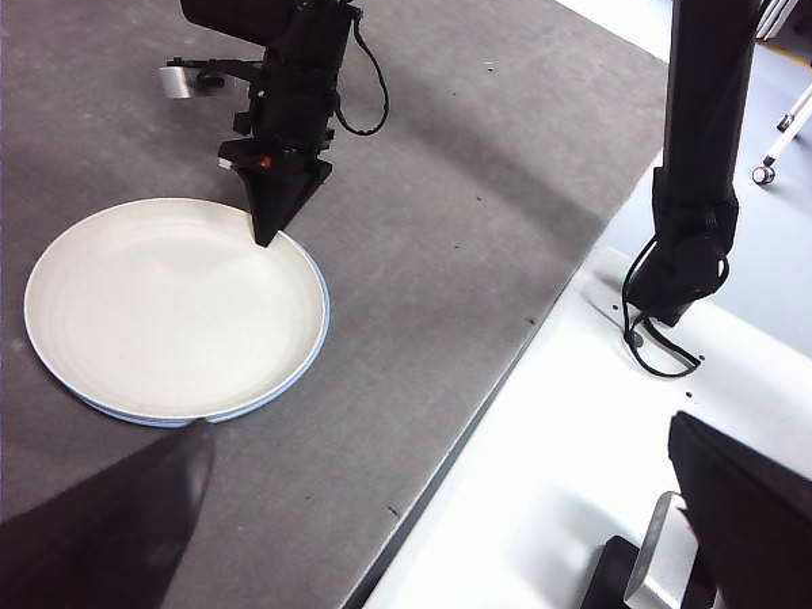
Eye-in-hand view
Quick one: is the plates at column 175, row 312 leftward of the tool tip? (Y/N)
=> Y
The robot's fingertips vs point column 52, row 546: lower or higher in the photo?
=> higher
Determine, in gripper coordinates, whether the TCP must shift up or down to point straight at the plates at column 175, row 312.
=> down
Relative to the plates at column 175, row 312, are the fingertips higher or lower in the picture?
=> lower
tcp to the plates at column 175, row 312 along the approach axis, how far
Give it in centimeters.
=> around 34 centimeters
